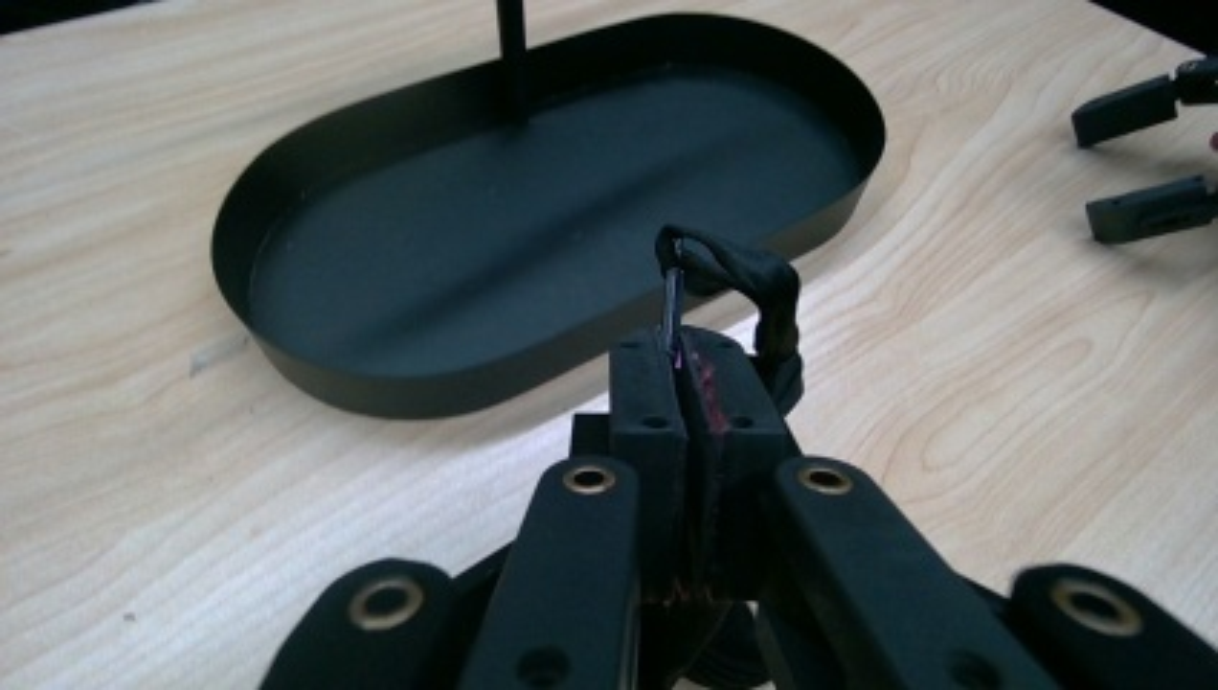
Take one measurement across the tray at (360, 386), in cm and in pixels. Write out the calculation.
Physical size ≈ 29.7 cm
Opposite edges: (248, 327), (814, 46)
Apparent size = √((814 − 248)² + (327 − 46)²) = 632 px
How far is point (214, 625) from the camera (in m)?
0.180
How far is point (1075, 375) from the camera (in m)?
0.245
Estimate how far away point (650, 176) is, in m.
0.297
